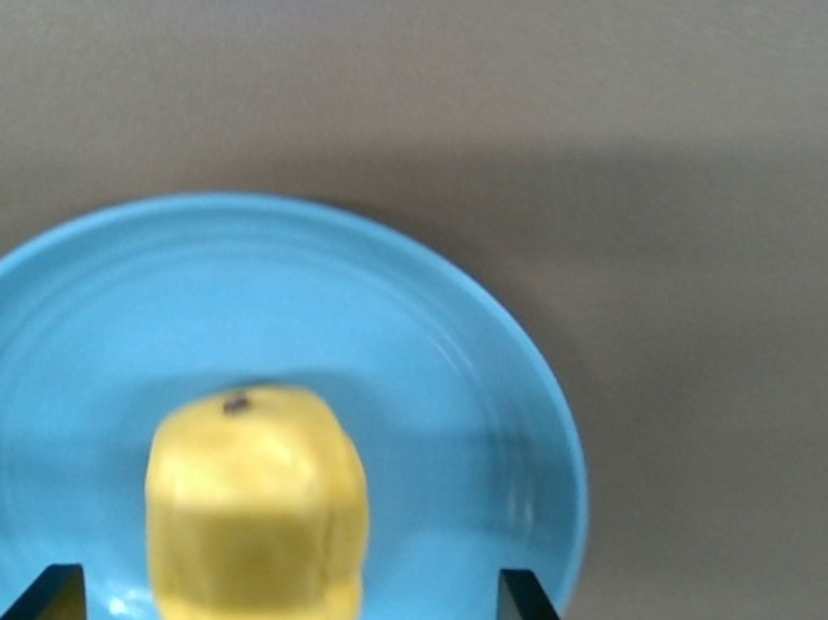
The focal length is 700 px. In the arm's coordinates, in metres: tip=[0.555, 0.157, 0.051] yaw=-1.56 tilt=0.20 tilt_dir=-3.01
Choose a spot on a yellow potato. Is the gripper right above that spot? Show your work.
Yellow potato: pixel (257, 492)
Spot straight below the gripper: (299, 557)
Gap right in the image ≈ -0.010 m
Gap up in the image ≈ 0.018 m
Image right, in the arm's axes = (cos(yaw), sin(yaw)) = (cos(-1.56), sin(-1.56)) = (0.011, -1.000)
Image up, in the arm's axes = (-sin(yaw), cos(yaw)) = (1.000, 0.011)
Move = gap right × image right + gap up × image up = -0.010 × (0.011, -1.000) + 0.018 × (1.000, 0.011) = (0.018, 0.010) m
Target = tip + move = (0.555, 0.157) + (0.018, 0.010) = (0.573, 0.167) m
Distance to move = √(0.018² + 0.010²) = 0.021 m
Lined up (within 0.02 m)? 0.021 ≥ 0.02, so no
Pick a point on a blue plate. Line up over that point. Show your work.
Blue plate: pixel (141, 308)
Spot straight below the gripper: (299, 557)
Gap right in the image ≈ -0.042 m
Gap up in the image ≈ 0.053 m
Image right, in the arm's axes = (cos(yaw), sin(yaw)) = (cos(-1.56), sin(-1.56)) = (0.011, -1.000)
Image up, in the arm's axes = (-sin(yaw), cos(yaw)) = (1.000, 0.011)
Move = gap right × image right + gap up × image up = -0.042 × (0.011, -1.000) + 0.053 × (1.000, 0.011) = (0.053, 0.043) m
Target = tip + move = (0.555, 0.157) + (0.053, 0.043) = (0.608, 0.200) m
Distance to move = √(0.053² + 0.043²) = 0.068 m
Lined up before the move (within 0.02 m)? 0.068 ≥ 0.02, so no
